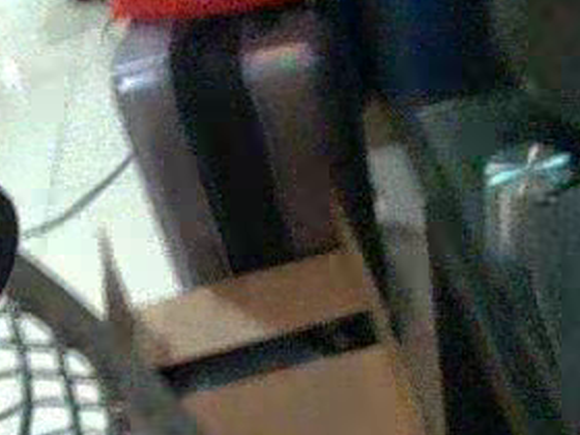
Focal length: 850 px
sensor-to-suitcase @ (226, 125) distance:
35 in
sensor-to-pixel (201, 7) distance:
35 in
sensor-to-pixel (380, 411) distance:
30 in
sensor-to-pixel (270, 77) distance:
34 in
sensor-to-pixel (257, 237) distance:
38 in
